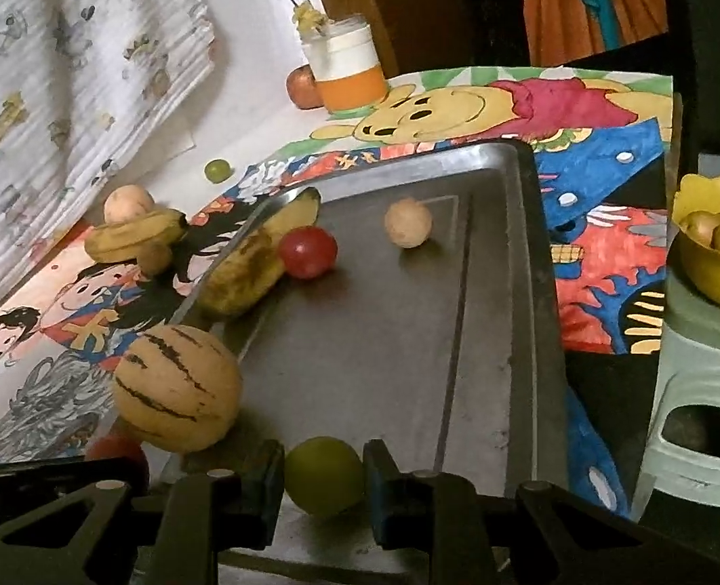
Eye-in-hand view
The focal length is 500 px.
<question>Find the distance between point (99, 59) and the camera.
(A) 117.7 cm (B) 42.7 cm (C) 25.7 cm (D) 70.9 cm</question>
<answer>B</answer>
<question>Which sits further from the lens, point (598, 337) or point (434, 129)?
(A) point (434, 129) (B) point (598, 337)</question>
<answer>A</answer>
<question>Next, the distance between point (99, 59) and point (103, 20).
(A) 2.1 cm (B) 9.5 cm (C) 4.5 cm (D) 1.0 cm</question>
<answer>C</answer>
<question>Between point (434, 129) and point (598, 337), how far is it?
(A) 140.1 cm (B) 30.4 cm (C) 65.3 cm (D) 300.6 cm</question>
<answer>B</answer>
<question>How far is point (714, 346) away from point (454, 285)?
(A) 151.8 cm (B) 45.6 cm (C) 83.2 cm (D) 276.7 cm</question>
<answer>B</answer>
<question>Point (103, 20) and point (714, 346): which is further from the camera?
(A) point (103, 20) (B) point (714, 346)</question>
<answer>B</answer>
<question>Checking: how far is point (454, 285) from my camera right now?
(A) 24.0 cm (B) 11.1 cm</question>
<answer>A</answer>
